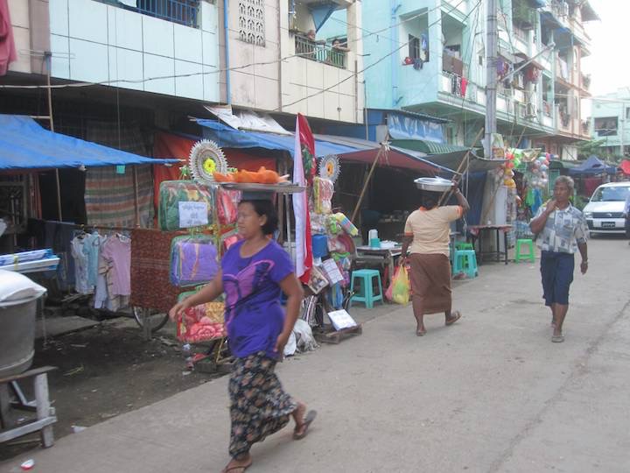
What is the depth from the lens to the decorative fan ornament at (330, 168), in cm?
694.5
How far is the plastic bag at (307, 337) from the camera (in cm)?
582.8
